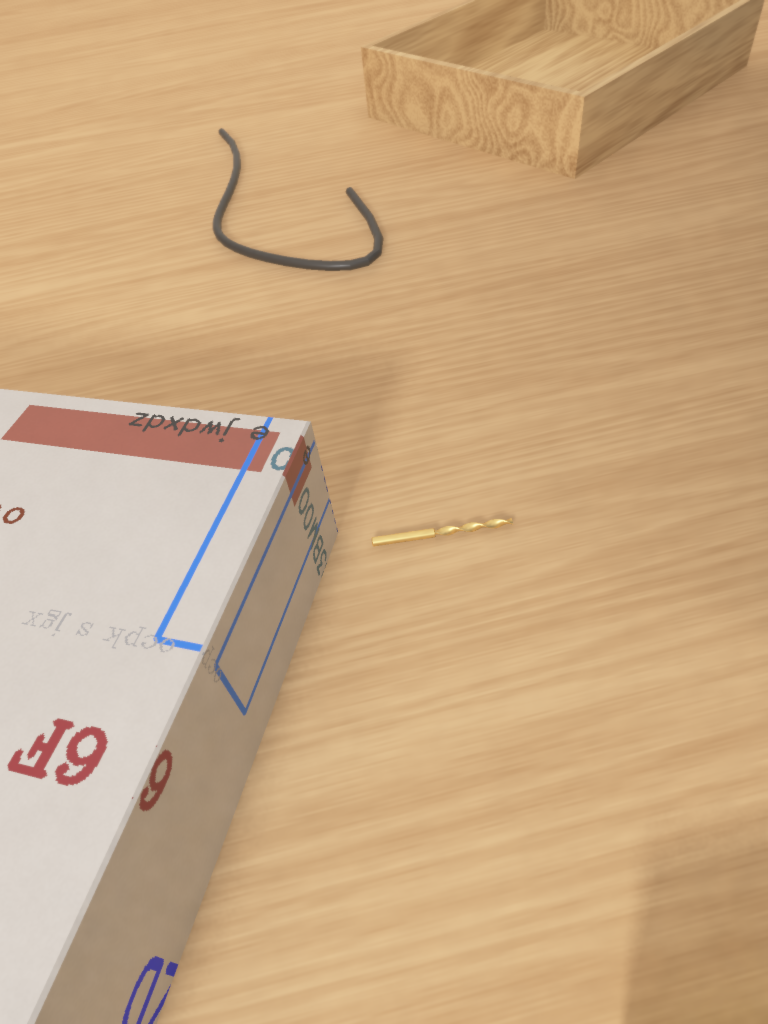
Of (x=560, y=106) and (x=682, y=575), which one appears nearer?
(x=682, y=575)

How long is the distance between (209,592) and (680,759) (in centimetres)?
12.9

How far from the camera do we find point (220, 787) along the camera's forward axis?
169mm

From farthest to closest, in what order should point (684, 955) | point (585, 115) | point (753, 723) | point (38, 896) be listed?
point (585, 115)
point (753, 723)
point (684, 955)
point (38, 896)

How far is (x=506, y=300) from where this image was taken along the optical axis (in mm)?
317

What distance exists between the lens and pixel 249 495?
17.9 centimetres

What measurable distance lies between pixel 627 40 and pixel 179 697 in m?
0.577

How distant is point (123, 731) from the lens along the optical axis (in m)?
0.140

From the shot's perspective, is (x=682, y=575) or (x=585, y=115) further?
(x=585, y=115)

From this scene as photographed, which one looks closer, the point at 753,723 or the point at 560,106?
the point at 753,723

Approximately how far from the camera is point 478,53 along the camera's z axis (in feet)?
1.666

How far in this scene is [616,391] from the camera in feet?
0.886

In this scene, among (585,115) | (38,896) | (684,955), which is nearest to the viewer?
(38,896)

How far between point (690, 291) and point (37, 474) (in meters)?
0.279

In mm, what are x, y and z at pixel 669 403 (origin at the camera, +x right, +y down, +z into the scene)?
(111, -42, 263)

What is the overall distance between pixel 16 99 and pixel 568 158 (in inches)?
19.00

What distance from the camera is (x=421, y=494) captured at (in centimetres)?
24.6

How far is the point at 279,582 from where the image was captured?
0.190 meters

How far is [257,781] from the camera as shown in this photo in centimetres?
18.5

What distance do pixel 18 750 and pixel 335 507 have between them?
13.1cm

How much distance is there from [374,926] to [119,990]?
2.24 inches

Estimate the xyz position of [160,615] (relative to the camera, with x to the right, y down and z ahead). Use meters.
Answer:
(-0.052, 0.024, 0.158)

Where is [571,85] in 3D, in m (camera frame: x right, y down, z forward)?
(0.129, -0.294, 0.465)
